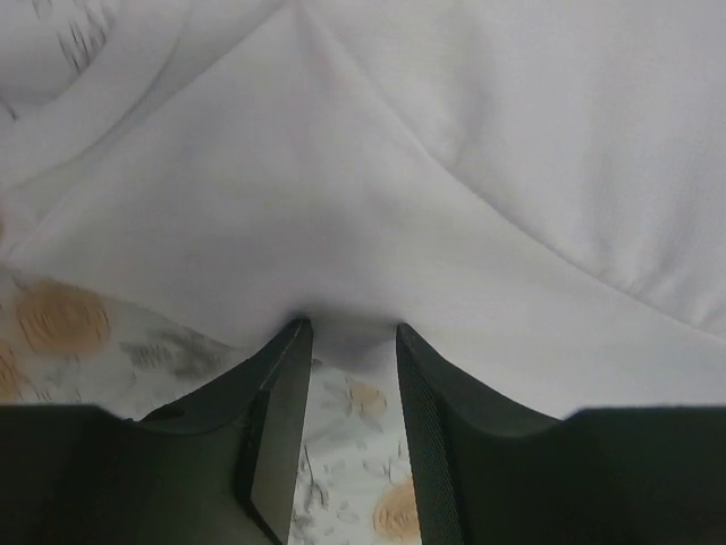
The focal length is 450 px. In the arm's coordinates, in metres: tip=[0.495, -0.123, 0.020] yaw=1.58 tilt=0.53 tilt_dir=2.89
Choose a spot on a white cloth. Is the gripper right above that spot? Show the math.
White cloth: at (492, 175)
Going straight down, the gripper lands at: (347, 322)
Offset right in the picture ~ 0.046 m
Offset up in the picture ~ 0.051 m
Picture right, in the arm's axes = (cos(yaw), sin(yaw)) = (cos(1.58), sin(1.58)) = (-0.009, 1.000)
Picture up, in the arm's axes = (-sin(yaw), cos(yaw)) = (-1.000, -0.009)
Move = offset right * picture right + offset up * picture up = 0.046 * (-0.009, 1.000) + 0.051 * (-1.000, -0.009) = (-0.051, 0.046) m
Goal = tip + move = (0.495, -0.123) + (-0.051, 0.046) = (0.444, -0.077) m
Length of the move = sqrt((-0.051)**2 + 0.046**2) = 0.069 m
Lined up (within 0.02 m)? 0.069 >= 0.02, so no
